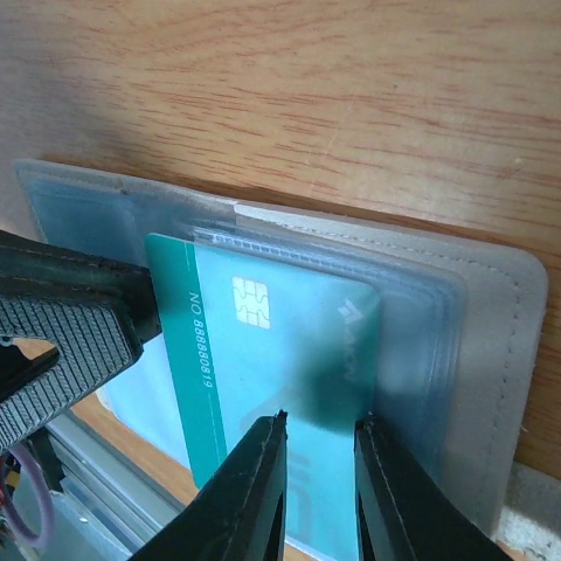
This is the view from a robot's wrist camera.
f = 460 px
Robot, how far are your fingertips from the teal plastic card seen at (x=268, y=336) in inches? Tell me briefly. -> About 1.0 in from the teal plastic card.
